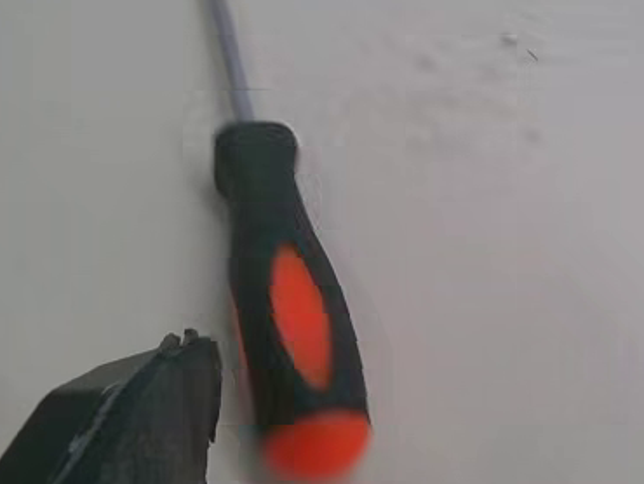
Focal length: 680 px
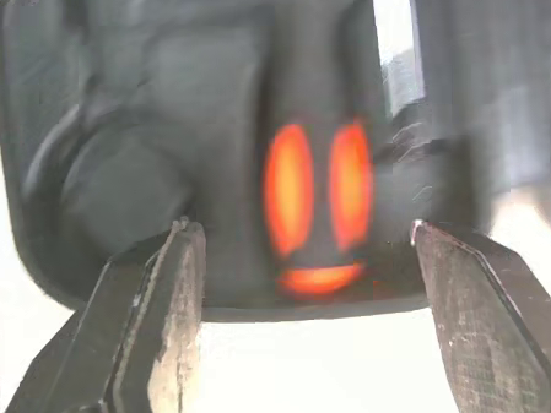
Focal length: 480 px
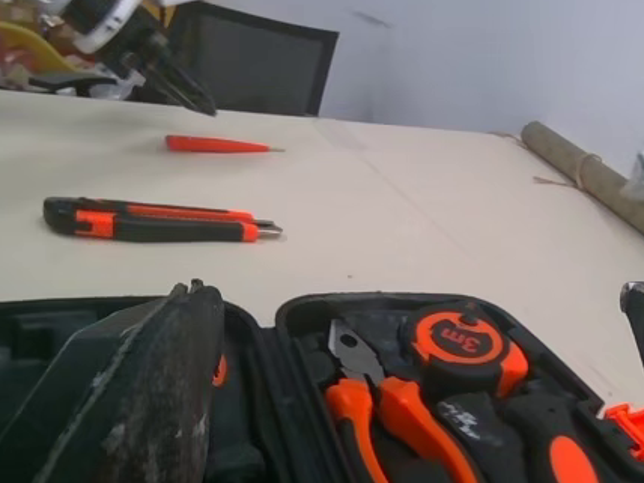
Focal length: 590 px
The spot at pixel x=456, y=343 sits 298mm from the camera.
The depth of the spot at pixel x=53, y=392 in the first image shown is 73mm.
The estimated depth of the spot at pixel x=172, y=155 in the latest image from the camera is 559mm.
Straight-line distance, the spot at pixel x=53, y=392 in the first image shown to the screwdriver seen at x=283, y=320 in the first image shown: 80mm.
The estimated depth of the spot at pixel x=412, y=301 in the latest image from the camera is 334mm.
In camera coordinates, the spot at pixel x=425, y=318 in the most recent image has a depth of 316mm.
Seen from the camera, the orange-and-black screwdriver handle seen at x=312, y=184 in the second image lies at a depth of 129mm.
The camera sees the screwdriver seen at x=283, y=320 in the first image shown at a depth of 151mm.
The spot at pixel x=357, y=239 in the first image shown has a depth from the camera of 175mm.
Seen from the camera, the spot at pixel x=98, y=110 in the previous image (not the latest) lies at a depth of 153mm.
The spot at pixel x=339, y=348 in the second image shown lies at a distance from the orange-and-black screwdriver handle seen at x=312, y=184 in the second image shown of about 57mm.
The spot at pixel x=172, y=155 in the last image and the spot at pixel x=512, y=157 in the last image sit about 460mm from each other.
